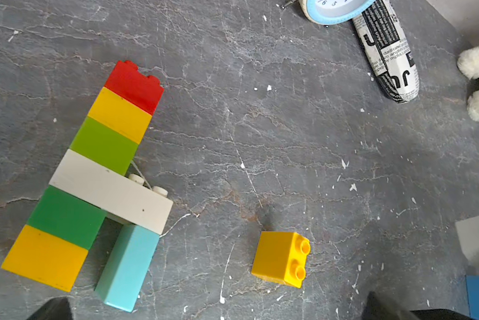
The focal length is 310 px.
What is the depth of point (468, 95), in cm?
52.1
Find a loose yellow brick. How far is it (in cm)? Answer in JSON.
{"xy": [279, 259], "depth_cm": 21.4}
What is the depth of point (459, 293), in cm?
37.3
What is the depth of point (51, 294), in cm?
16.8
